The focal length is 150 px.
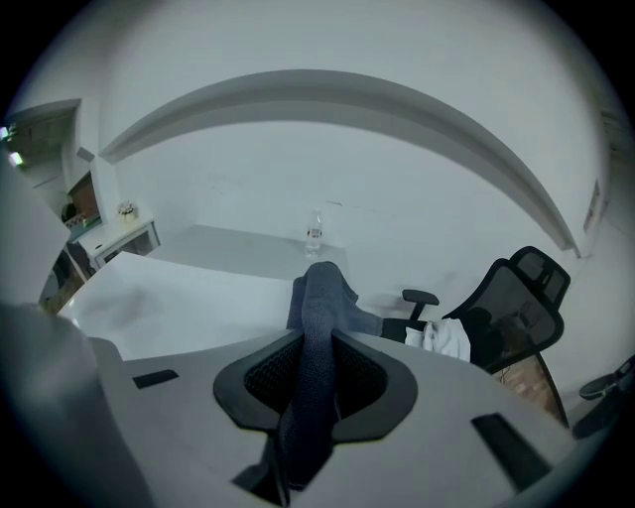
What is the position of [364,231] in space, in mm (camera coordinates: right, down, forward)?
(230, -126, 724)

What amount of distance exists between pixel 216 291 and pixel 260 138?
0.72m

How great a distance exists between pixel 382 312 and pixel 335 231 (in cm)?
69.5

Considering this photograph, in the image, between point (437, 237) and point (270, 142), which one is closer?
point (270, 142)

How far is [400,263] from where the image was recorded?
78.3cm

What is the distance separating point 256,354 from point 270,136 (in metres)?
0.78

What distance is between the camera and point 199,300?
0.14 metres

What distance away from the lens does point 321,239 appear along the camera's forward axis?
0.78 meters

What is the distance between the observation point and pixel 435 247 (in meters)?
0.70

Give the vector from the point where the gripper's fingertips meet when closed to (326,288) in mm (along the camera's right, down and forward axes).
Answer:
(14, -28, 11)

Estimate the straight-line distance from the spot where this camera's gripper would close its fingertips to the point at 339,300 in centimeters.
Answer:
3.3

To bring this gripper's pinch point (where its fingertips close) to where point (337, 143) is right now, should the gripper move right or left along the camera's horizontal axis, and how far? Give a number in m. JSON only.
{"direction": "right", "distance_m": 0.088}

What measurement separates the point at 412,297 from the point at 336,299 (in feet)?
2.51

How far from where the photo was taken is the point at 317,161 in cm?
58.8

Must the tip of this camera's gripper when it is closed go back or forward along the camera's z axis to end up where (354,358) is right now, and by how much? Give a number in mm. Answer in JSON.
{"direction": "back", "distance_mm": 29}

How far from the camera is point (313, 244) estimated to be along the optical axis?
0.64 metres

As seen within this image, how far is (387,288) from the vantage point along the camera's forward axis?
88.2 centimetres

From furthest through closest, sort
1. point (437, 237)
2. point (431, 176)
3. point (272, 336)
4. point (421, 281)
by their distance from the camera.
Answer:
point (421, 281) → point (437, 237) → point (431, 176) → point (272, 336)

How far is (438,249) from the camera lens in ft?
2.31

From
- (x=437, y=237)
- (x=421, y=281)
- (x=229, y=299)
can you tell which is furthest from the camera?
(x=421, y=281)

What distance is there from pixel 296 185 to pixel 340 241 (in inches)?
14.02

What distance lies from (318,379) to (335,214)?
68.3cm

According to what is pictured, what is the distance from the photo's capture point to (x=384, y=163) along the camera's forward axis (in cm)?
55.0

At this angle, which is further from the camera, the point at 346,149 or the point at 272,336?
the point at 346,149

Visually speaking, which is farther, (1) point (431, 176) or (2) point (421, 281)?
(2) point (421, 281)

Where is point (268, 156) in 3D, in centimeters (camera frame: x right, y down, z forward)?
(-23.1, -46.4, 59.4)

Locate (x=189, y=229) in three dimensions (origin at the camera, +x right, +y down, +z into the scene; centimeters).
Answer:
(-81.6, -17.1, 76.1)
